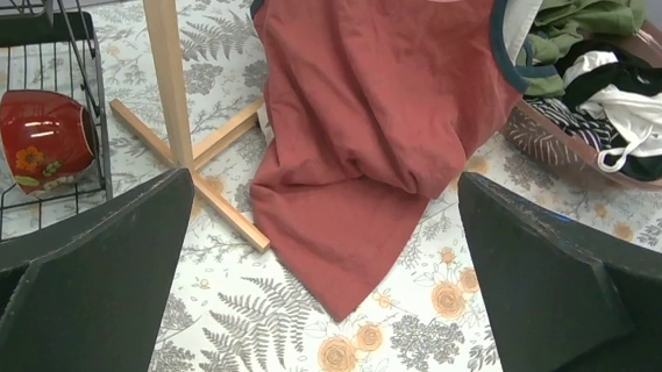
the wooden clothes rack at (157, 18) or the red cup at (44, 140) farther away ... red cup
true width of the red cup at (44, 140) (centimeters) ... 9
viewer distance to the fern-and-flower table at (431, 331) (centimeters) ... 50
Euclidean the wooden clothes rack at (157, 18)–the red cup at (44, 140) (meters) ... 0.20
